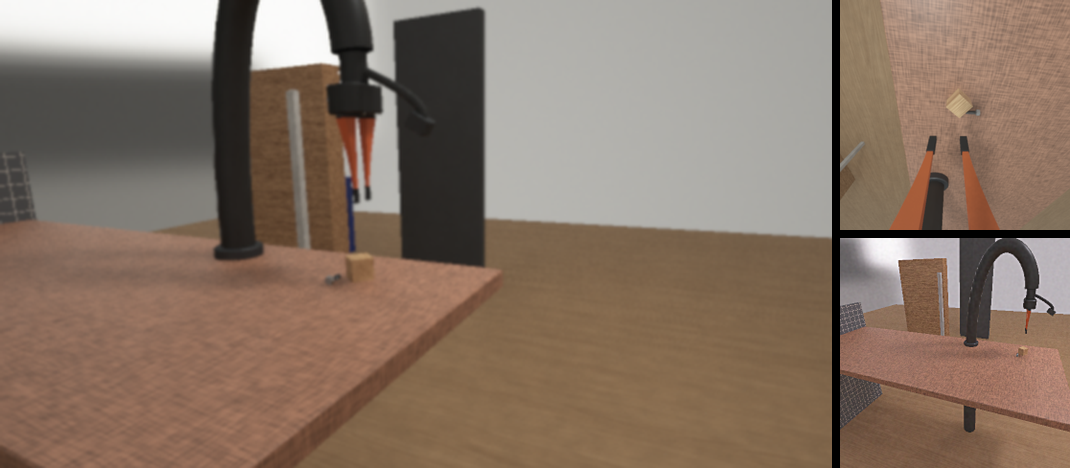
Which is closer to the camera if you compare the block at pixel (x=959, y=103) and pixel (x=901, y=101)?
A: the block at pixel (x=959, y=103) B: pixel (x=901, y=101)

A: the block at pixel (x=959, y=103)

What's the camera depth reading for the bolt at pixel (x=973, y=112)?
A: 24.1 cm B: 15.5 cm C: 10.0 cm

A: 24.1 cm

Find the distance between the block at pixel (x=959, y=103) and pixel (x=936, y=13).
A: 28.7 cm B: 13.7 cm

B: 13.7 cm

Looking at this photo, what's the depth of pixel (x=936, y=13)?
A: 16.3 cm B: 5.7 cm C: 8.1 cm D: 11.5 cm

A: 16.3 cm

